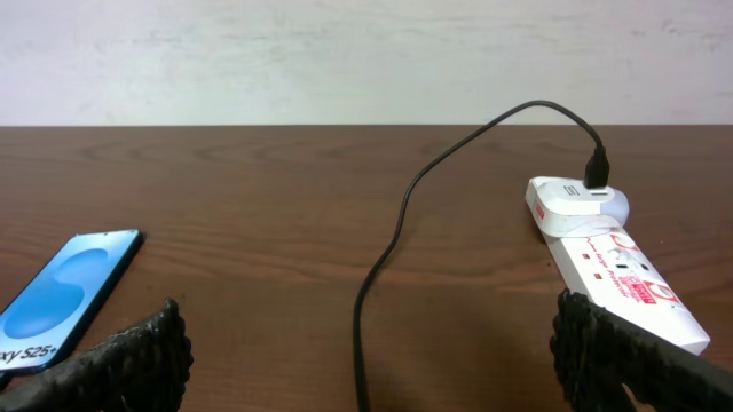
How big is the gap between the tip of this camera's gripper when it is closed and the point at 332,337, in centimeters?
19.5

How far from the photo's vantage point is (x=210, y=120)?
0.635m

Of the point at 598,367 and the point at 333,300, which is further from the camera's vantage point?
the point at 333,300

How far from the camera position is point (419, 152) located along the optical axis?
517mm

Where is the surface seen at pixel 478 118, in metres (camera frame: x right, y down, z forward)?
(0.180, -0.135, 0.582)

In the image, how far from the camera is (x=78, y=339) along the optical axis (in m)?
0.284

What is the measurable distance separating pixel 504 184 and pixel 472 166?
55 mm

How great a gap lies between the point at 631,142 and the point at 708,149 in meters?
0.085

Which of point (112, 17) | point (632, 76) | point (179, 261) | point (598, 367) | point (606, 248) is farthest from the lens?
point (112, 17)

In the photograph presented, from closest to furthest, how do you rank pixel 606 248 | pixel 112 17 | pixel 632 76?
pixel 606 248 → pixel 632 76 → pixel 112 17

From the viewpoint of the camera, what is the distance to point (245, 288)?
0.323 metres

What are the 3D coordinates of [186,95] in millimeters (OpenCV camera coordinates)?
(-294, -181, 615)

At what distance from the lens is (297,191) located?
451mm

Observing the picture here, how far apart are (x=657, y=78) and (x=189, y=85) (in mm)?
707

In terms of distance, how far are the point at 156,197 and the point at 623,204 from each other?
496 mm

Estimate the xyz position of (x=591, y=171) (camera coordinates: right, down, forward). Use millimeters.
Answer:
(192, -28, 311)

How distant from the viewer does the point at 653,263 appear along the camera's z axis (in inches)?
12.58

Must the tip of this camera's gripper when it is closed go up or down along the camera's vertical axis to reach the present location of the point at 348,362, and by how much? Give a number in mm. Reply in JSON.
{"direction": "down", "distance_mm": 76}

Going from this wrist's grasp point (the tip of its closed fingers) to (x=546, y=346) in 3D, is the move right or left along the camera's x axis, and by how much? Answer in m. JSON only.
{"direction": "right", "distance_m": 0.130}

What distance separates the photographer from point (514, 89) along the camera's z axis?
0.552 m

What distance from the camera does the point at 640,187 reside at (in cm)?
42.0

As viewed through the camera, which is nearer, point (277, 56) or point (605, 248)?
point (605, 248)

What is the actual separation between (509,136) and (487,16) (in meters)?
0.169

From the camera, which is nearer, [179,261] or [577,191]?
[577,191]

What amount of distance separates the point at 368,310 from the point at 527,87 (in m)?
0.432

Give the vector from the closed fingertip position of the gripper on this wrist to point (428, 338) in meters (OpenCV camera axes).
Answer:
(0.049, 0.063, 0.178)

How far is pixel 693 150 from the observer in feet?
1.588
